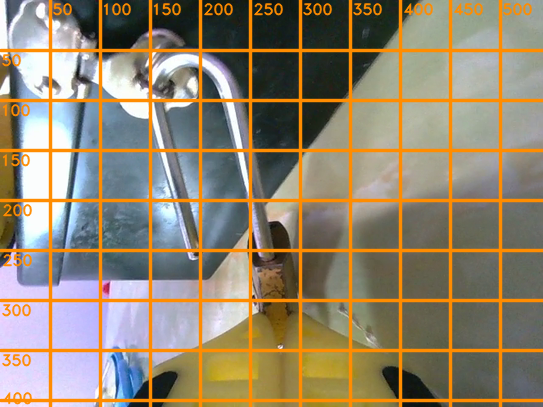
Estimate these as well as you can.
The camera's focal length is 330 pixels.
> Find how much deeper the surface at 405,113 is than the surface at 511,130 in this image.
22 millimetres
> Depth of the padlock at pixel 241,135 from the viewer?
77 millimetres
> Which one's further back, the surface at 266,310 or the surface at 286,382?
the surface at 266,310
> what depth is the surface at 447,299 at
69 millimetres
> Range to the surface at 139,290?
337 millimetres
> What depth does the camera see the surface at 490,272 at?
63 millimetres
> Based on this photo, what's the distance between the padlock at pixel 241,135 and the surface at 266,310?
48 millimetres
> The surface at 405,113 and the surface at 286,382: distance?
69 millimetres
